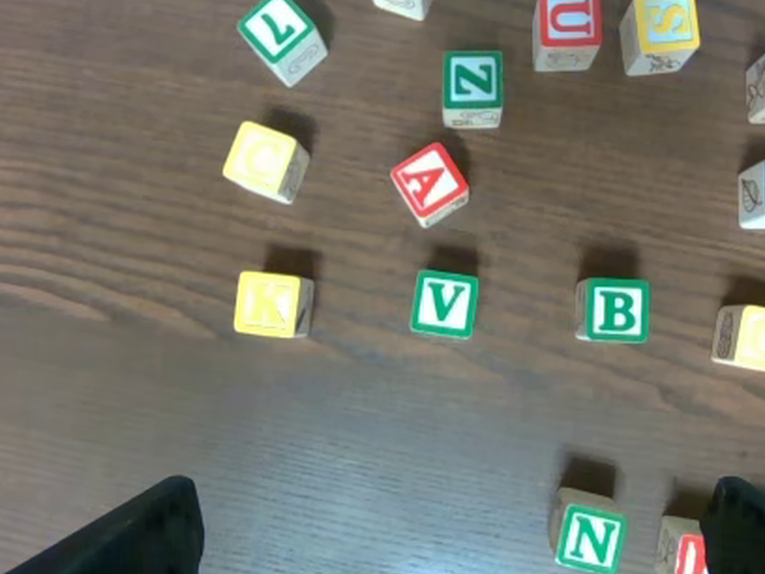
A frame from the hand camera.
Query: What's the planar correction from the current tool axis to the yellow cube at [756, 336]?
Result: Right by 15 cm and down by 7 cm
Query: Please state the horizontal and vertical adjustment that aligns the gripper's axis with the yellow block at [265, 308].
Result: Left by 9 cm and down by 6 cm
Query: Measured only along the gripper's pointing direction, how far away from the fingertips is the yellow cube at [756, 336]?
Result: 18 cm
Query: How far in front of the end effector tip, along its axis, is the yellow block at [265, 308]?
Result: 19 cm
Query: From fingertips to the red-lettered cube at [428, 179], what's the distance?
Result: 22 cm
